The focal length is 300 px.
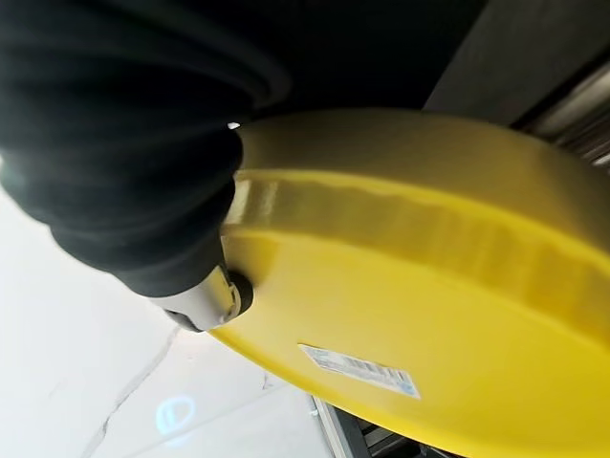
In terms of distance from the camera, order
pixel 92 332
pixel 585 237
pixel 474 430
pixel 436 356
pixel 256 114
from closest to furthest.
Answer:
pixel 585 237
pixel 256 114
pixel 436 356
pixel 474 430
pixel 92 332

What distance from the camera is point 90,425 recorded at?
0.35 metres

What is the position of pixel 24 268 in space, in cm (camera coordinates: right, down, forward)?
(-35.7, 5.0, 36.5)

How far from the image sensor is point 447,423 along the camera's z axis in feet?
0.49

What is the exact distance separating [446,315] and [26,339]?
48.1 cm

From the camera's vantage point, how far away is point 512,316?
0.07 metres

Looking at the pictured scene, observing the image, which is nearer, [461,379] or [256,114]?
[256,114]

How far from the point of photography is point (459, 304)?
0.08 m

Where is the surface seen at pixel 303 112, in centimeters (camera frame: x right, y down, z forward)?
(0.0, -3.0, 7.9)

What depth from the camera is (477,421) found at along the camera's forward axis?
134 millimetres

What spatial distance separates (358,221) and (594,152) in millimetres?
67

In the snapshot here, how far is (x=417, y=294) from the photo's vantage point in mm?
83

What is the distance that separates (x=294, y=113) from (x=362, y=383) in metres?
0.14

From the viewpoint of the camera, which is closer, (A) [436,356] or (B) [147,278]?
(B) [147,278]

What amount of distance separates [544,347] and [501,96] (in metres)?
0.06

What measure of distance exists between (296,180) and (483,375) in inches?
3.65

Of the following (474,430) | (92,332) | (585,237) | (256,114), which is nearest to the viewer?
(585,237)

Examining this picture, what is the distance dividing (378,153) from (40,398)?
490mm

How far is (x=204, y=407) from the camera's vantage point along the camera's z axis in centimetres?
38.1

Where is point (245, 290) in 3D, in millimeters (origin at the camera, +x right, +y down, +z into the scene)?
(-24, 25, 121)

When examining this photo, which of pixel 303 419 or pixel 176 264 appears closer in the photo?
pixel 176 264

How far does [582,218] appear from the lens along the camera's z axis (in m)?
0.05

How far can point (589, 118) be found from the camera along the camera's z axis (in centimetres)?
7.2
